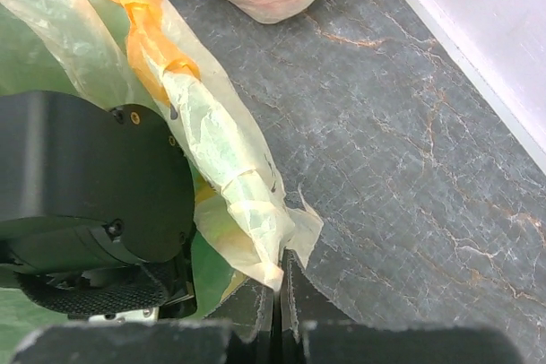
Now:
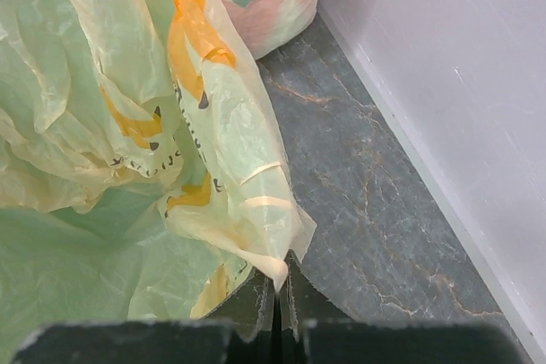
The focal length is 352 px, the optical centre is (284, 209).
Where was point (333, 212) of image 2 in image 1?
[396, 158]
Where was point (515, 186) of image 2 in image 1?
out of view
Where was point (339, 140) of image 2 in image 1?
[397, 82]
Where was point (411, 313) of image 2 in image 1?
[491, 256]
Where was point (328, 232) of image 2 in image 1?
[392, 178]
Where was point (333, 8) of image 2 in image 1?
out of view
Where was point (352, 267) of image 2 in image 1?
[421, 212]
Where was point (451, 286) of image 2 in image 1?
[537, 225]
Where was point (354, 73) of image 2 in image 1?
[409, 7]
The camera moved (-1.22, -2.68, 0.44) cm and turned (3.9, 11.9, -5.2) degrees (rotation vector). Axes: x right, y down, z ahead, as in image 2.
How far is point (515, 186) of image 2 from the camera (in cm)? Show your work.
Same point in image 1: out of view, so can't triangulate
Depth by eye: about 37.9 cm
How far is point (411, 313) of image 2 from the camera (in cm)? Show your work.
Same point in image 1: (491, 256)
Lens distortion: small
With the camera's turn undone = (491, 256) rotated by (-3.9, -11.9, 5.2) degrees = (399, 289)
Shift in y = 289 - 313 = -24 px
Pixels from centre = 289 - 209 = 80 px
Depth = (focal length * move down - pixels from centre * move ahead) / shift = (352 * (-2.68) - 80 * 0.44) / (-24) = (-943.36 - 35.2) / (-24) = -978.56 / (-24) = 40.8 cm
